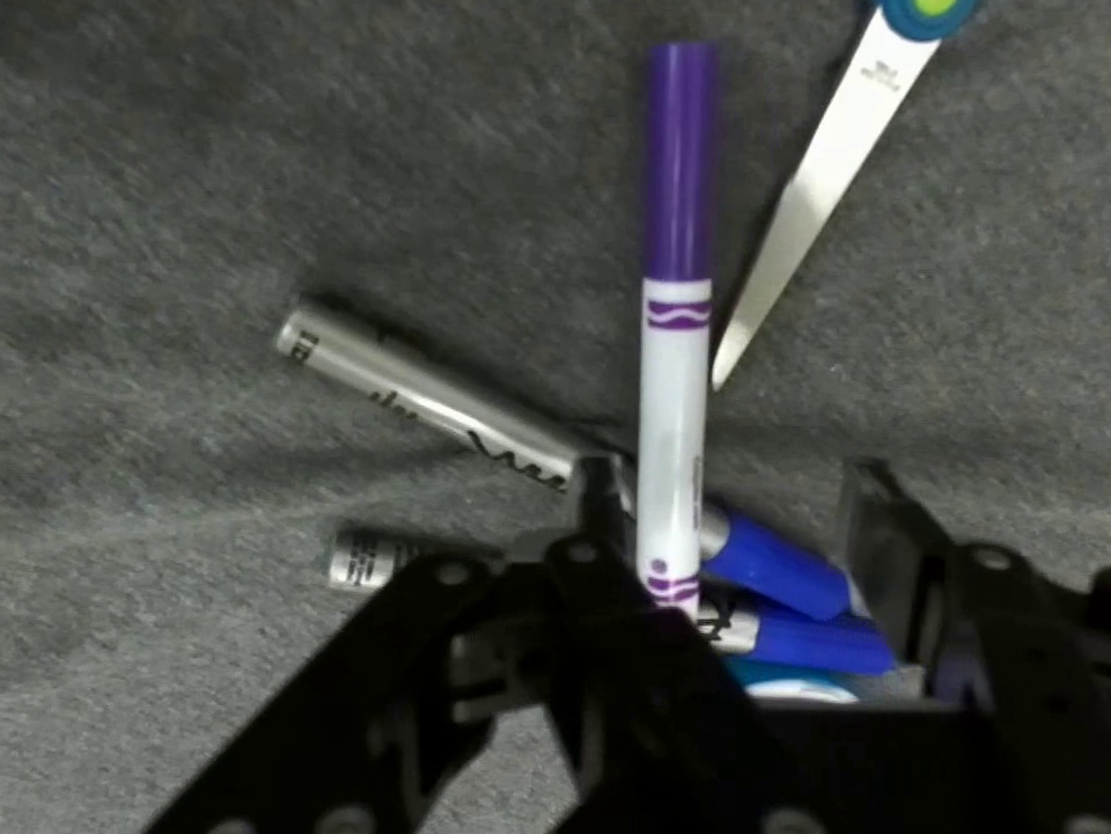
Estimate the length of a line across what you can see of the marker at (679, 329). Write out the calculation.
True span ≈ 1.4 cm
Edges: (641, 328), (708, 330)
Span in the image = √((708 - 641)² + (330 - 328)²) = 67 px
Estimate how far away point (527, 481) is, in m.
0.213
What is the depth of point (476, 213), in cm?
17.9
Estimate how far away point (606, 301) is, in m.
0.193
